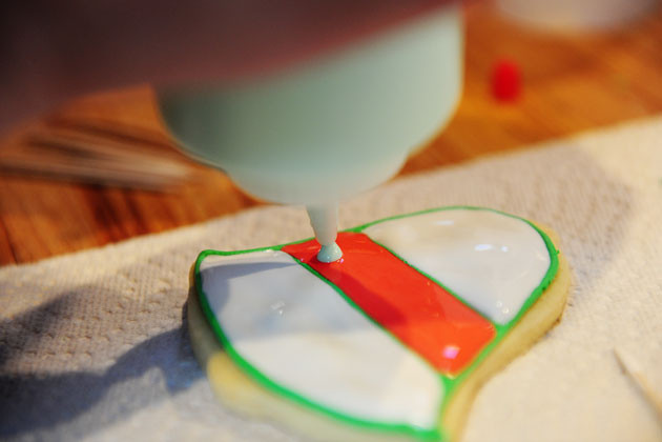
Q: Tell me how far it is between the red icing stripe seen at [402, 302] and the red object in background seen at [505, 80].
[A] 15.4 cm
[B] 7.1 cm
A: [A] 15.4 cm
Q: Measure the width of the red object in background seen at [505, 80] from the image. Answer in centimetres.
A: 1.0 cm
Q: What's the camera's distance to the red icing stripe seen at [402, 302]?
[A] 21.2 cm
[B] 13.6 cm
A: [A] 21.2 cm
